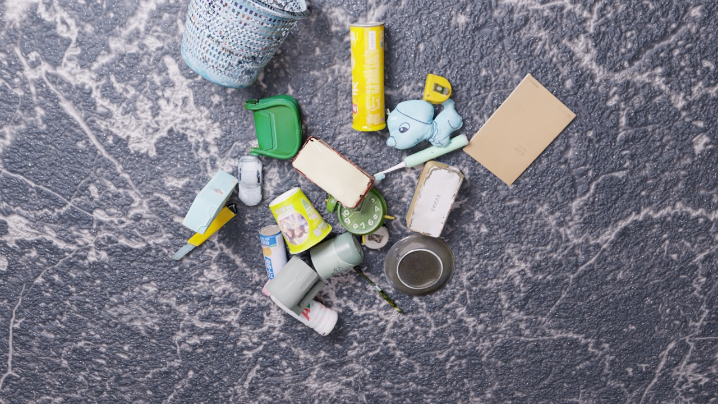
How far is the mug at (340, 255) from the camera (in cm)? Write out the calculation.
Edge pixels: (313, 265), (361, 245)
Real size across the line of sight ≈ 12.4 cm
Size in the image = √((361 - 313)² + (265 - 245)²) = 52 px
Focal length ≈ 510 px
Depth = focal length × real size / size in the image = 510 × 12.4 / 52 = 121.6 cm
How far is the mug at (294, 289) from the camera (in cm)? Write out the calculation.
Edge pixels: (310, 266), (280, 302)
Real size across the line of sight ≈ 11.1 cm
Size in the image = √((310 - 280)² + (302 - 266)²) = 47 px
Depth = focal length × real size / size in the image = 510 × 11.1 / 47 = 120.4 cm
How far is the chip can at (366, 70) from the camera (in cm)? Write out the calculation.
Edge pixels: (366, 22), (369, 131)
Real size across the line of sight ≈ 22.4 cm
Size in the image = √((369 - 366)² + (131 - 22)²) = 109 px
Depth = focal length × real size / size in the image = 510 × 22.4 / 109 = 104.8 cm
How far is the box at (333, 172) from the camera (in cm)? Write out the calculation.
Edge pixels: (300, 148), (365, 196)
Real size across the line of sight ≈ 17.3 cm
Size in the image = √((365 - 300)² + (196 - 148)²) = 81 px
Depth = focal length × real size / size in the image = 510 × 17.3 / 81 = 108.9 cm
